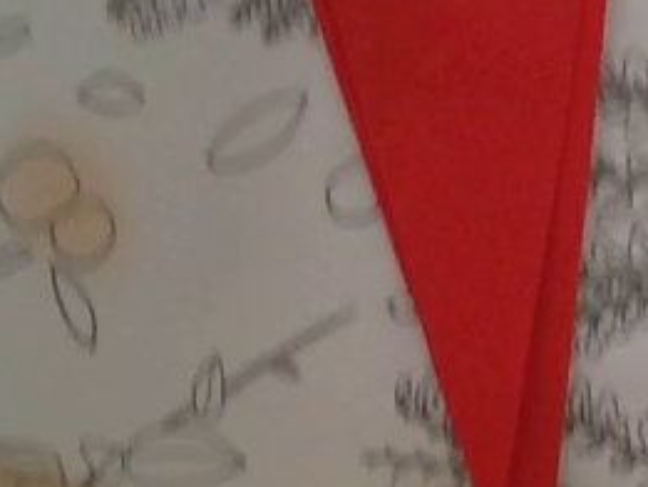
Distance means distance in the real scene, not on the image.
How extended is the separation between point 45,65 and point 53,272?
0.020 metres

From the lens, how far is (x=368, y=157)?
0.304ft

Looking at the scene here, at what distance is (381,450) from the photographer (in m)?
0.093

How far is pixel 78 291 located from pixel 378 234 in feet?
0.101

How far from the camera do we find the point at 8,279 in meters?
0.103

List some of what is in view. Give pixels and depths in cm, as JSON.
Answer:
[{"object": "slim pointed paper plane", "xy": [443, 78], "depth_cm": 9.0}]

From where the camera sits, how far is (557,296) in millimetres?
88

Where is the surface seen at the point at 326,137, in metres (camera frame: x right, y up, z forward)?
(0.000, 0.010, 0.094)

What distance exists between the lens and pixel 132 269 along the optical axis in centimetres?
10.0

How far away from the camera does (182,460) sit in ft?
0.324

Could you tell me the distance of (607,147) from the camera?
0.087 m

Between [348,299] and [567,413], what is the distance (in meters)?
0.023

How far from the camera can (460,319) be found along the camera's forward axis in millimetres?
90

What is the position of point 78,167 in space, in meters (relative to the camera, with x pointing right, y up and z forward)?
(-0.023, 0.007, 0.101)

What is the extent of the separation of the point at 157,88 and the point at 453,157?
1.17 inches
